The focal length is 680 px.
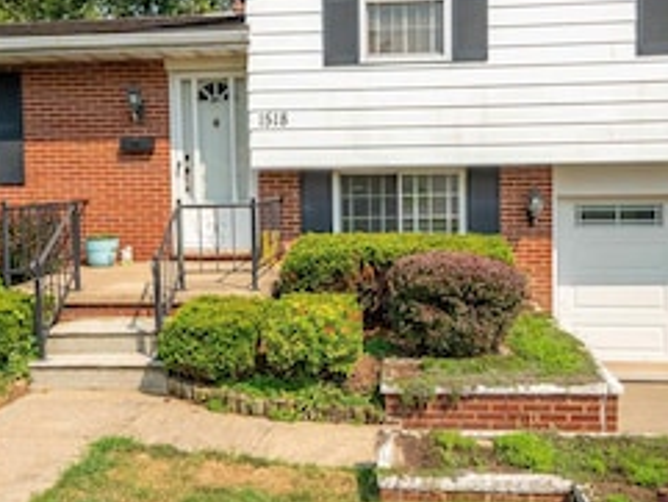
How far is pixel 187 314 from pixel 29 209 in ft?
9.96

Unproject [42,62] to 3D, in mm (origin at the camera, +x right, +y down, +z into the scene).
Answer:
(-3628, -2385, 8374)

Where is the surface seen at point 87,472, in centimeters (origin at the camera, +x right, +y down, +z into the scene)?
(-156, 138, 448)

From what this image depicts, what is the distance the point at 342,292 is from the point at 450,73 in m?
2.64

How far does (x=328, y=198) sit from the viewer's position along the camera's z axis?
304 inches

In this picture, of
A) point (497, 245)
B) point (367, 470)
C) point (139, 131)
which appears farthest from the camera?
point (139, 131)

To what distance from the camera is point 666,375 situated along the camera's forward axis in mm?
7513

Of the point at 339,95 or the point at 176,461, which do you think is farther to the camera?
the point at 339,95

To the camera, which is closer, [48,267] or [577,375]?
[577,375]

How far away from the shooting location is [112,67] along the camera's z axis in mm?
8394

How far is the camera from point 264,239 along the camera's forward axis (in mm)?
8015

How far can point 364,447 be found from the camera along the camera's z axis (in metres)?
4.96

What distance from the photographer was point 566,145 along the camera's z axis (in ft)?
23.6

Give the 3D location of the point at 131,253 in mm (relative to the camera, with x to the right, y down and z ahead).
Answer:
(-2546, -8, 8663)

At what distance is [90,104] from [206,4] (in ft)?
49.7

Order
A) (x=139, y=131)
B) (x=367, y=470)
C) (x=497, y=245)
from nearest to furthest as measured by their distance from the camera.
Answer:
(x=367, y=470)
(x=497, y=245)
(x=139, y=131)

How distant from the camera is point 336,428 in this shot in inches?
212

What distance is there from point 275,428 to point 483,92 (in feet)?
13.4

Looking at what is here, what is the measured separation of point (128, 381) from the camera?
6.28 metres

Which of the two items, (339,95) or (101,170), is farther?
(101,170)

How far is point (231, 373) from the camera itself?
578 cm

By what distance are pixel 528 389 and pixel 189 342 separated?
2.70 meters

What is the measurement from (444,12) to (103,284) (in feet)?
15.6
